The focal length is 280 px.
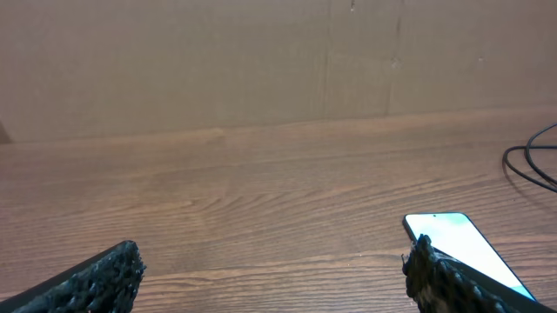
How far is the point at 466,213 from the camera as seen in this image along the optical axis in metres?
0.352

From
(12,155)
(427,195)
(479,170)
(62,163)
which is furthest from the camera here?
(12,155)

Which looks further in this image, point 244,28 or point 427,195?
point 244,28

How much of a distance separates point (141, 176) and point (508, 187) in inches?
21.70

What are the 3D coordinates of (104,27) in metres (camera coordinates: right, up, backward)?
(-0.319, 0.237, -0.511)

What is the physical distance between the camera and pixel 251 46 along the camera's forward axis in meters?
0.552

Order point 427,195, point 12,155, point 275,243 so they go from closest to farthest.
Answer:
point 275,243
point 427,195
point 12,155

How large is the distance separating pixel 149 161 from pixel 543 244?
55.9 centimetres

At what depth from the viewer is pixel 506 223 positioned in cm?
33.5

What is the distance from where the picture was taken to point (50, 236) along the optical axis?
34.4 cm

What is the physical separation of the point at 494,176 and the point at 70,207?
61.6 cm

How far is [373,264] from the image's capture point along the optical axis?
0.955ft

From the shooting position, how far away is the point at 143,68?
0.550 metres

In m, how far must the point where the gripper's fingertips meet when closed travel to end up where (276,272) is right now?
0.210

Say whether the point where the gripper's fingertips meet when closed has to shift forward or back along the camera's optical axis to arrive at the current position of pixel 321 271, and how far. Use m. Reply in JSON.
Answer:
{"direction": "forward", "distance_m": 0.192}

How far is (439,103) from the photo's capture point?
25.41 inches

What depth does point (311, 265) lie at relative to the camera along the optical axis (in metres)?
0.294

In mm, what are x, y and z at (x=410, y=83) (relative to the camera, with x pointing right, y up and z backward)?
(287, 162, -616)

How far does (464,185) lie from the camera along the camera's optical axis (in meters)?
0.402

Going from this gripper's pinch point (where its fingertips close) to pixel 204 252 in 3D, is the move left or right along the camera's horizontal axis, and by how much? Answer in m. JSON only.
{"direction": "left", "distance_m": 0.082}

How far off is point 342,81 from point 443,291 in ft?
1.851

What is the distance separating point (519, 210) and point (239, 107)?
49.4 cm

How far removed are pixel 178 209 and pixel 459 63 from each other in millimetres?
633

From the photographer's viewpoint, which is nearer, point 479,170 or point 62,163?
point 479,170

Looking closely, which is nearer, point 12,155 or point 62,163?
point 62,163

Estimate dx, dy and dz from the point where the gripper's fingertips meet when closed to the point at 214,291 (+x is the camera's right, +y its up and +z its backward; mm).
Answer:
(-61, -96, -176)

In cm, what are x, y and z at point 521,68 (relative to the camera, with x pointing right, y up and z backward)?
(54.0, 19.8, -62.3)
